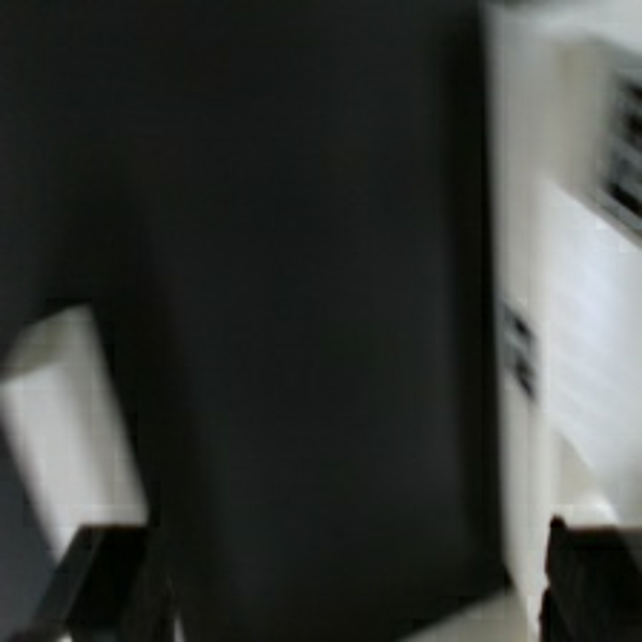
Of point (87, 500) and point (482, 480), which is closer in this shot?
point (87, 500)

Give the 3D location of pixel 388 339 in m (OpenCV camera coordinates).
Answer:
(0.030, 0.006, 0.213)

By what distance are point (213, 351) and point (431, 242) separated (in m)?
0.101

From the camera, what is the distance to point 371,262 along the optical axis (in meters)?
0.203

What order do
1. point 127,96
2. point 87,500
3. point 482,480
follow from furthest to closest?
point 482,480
point 87,500
point 127,96

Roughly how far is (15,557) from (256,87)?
159 millimetres

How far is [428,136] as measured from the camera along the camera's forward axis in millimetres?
194

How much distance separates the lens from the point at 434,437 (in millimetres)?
229

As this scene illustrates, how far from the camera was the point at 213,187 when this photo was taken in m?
0.184

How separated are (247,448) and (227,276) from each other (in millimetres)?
49

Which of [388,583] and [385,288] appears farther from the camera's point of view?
[388,583]

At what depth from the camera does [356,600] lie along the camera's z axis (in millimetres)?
244

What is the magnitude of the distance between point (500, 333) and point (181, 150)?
0.498 feet

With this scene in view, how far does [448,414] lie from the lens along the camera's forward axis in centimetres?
22.6

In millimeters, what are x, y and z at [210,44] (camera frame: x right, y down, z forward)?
(-44, -58, 172)

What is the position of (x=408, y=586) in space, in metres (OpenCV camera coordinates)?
(0.045, 0.083, 0.248)

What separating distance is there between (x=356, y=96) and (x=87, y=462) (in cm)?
14.2

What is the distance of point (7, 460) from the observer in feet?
0.626

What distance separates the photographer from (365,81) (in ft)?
0.610

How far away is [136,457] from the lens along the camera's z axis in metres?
0.203

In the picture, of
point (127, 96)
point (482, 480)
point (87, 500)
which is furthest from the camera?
point (482, 480)

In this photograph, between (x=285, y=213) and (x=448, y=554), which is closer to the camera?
(x=285, y=213)

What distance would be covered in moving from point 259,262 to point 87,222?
2.65 inches
